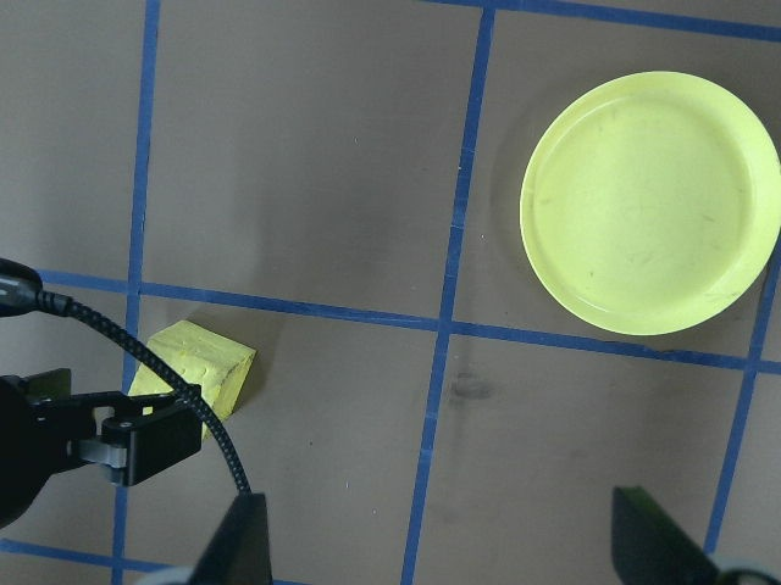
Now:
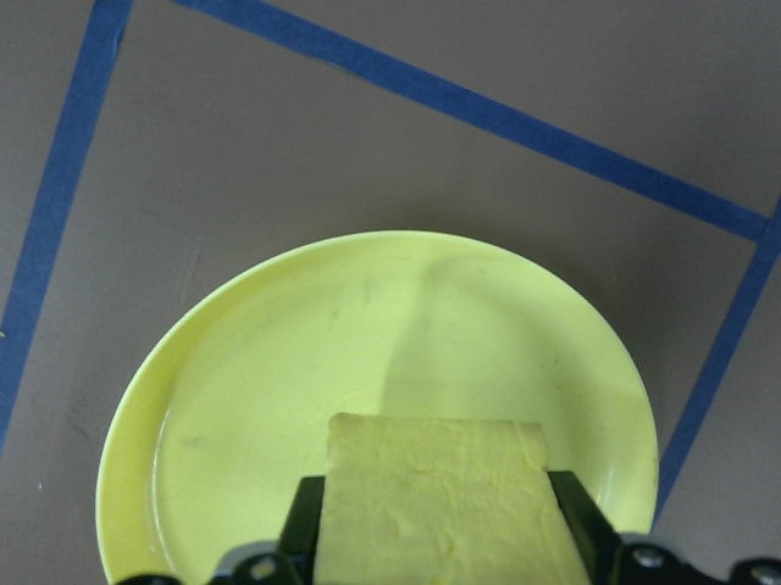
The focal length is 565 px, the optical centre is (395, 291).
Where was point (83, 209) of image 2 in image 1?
[486, 111]
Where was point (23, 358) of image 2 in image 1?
[469, 183]
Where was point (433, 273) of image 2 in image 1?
[645, 102]
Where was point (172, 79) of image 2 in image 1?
[515, 46]
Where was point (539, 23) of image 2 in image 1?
out of view
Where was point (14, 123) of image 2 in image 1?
[455, 81]
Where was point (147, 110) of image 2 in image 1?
[506, 62]
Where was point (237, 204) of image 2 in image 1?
[549, 93]
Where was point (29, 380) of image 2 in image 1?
[472, 192]
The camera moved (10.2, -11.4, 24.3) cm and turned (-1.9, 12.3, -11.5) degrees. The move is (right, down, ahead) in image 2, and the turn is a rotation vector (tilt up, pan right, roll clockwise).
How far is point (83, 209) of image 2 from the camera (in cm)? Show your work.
In image 1: (486, 111)
Lens distortion: small
Corrected for the turn = (486, 111) rotated by (1.9, -12.3, 11.5) degrees = (401, 103)
Parallax in x = 401 − 83 = 318 px
Pixels from centre = 401 − 395 = 6 px
Depth = (focal length × move right − pixels from centre × move ahead) / parallax = (565 × 10.2 − 6 × 24.3) / 318 = (5763 − 145.8) / 318 = 5617.2 / 318 = 17.7 cm
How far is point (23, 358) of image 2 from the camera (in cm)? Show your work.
In image 1: (469, 183)
Lens distortion: small
Corrected for the turn = (469, 183) rotated by (1.9, -12.3, 11.5) degrees = (370, 169)
Parallax in x = 370 − 23 = 347 px
Pixels from centre = 370 − 395 = -25 px
Depth = (focal length × move right − pixels from centre × move ahead) / parallax = (565 × 10.2 − (-25) × 24.3) / 347 = (5763 − (-607.5)) / 347 = 6370.5 / 347 = 18.4 cm
